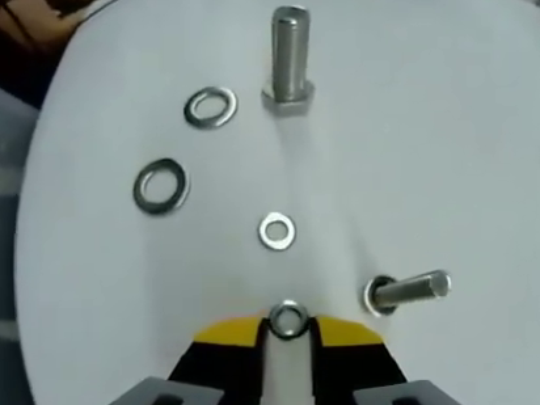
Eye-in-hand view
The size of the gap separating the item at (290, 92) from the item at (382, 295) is 11 centimeters.
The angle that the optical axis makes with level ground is 68 deg.
